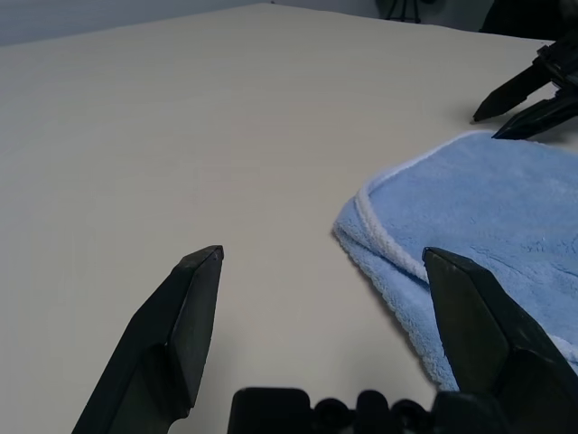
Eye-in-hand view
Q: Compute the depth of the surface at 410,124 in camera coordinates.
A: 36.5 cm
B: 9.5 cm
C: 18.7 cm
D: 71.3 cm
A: A
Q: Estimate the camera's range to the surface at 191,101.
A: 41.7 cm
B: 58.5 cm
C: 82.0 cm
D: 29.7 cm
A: A
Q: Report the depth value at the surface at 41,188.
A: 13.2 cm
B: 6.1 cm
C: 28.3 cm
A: C
